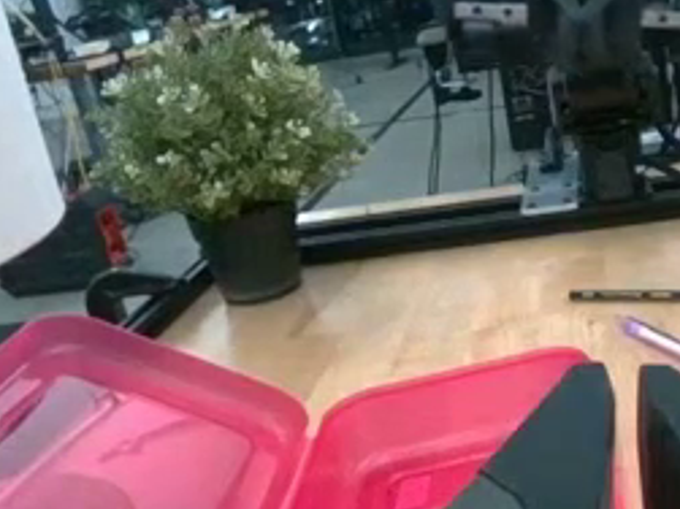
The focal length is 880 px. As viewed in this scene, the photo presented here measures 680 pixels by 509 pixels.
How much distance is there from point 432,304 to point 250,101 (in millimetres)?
194

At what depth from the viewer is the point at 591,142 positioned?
2.370ft

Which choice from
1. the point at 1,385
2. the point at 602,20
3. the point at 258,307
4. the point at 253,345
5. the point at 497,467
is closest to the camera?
the point at 497,467

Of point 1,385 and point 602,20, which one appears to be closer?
point 1,385

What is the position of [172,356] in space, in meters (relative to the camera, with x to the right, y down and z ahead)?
(-0.080, 0.050, 0.466)

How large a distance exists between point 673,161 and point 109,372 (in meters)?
0.539

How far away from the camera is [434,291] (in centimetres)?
68.0

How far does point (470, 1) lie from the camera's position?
1.913 ft

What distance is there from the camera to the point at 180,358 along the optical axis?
18.35 inches

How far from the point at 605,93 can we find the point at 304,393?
0.336 m

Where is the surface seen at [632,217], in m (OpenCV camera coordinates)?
(0.247, -0.031, 0.717)

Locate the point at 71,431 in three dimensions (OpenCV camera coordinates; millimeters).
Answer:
(-121, 83, 448)

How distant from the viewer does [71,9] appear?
460.1 centimetres

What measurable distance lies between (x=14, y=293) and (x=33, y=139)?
3.382 m

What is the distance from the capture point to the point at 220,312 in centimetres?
74.5

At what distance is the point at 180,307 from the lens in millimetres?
763

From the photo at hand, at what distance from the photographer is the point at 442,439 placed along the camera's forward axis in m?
0.451

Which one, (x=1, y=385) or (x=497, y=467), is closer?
(x=497, y=467)

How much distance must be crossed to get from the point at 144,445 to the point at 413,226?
1.293 ft

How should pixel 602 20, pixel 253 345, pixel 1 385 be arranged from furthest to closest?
pixel 253 345, pixel 602 20, pixel 1 385

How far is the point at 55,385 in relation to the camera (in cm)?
45.2

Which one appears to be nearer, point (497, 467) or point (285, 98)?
point (497, 467)

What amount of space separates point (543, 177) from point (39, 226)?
22.49 inches
